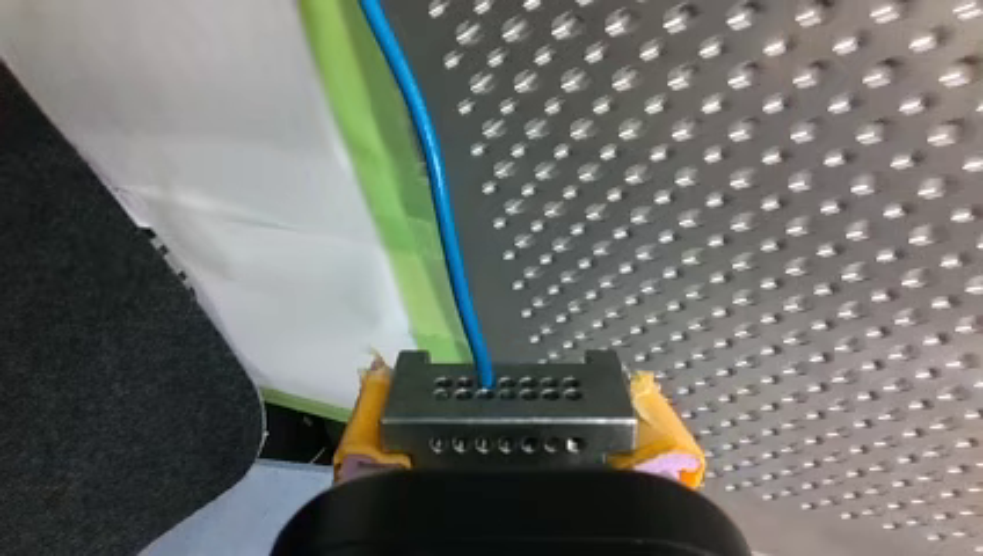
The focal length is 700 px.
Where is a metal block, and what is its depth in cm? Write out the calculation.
Pixel: (550, 420)
Edge pixels: (386, 410), (631, 410)
Span in pixels = 631 − 386 = 245 px
Actual span ≈ 4.0 cm
Distance = focal length × actual span ÷ span in pixels = 700 × 4.0 ÷ 245 = 11.4 cm
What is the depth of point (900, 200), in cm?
23.6
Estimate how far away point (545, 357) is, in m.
0.389
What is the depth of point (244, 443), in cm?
58.0
